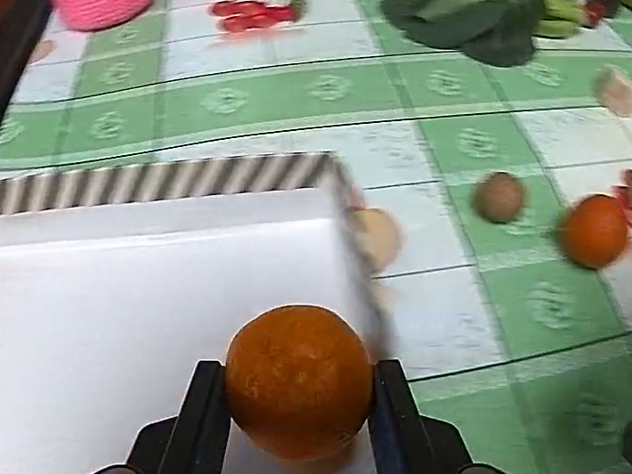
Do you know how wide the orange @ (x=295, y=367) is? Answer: 3.0 centimetres
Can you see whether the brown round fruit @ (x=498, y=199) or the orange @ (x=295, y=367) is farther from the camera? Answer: the brown round fruit
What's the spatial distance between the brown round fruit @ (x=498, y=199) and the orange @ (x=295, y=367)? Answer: 15.5 centimetres
